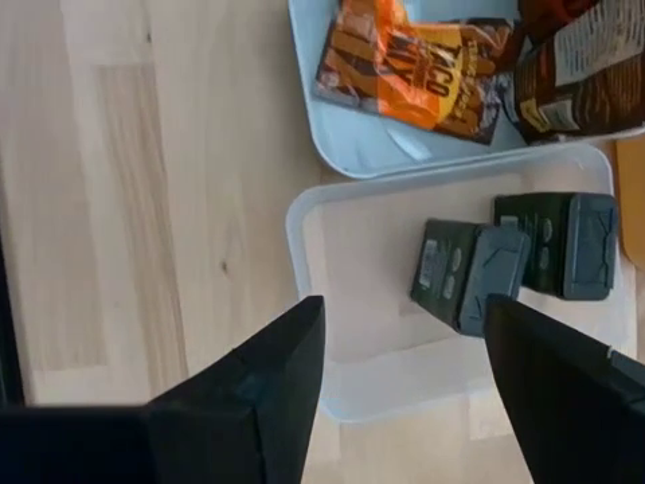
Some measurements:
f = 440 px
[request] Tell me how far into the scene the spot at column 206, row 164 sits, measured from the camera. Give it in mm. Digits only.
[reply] 279
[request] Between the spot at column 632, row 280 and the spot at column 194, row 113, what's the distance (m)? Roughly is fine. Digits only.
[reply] 0.34
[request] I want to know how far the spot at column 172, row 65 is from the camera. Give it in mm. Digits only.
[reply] 273
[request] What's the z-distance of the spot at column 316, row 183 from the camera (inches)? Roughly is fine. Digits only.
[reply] 11
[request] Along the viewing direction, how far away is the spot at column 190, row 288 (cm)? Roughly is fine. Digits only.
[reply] 28
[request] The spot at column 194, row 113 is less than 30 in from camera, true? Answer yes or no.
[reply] yes
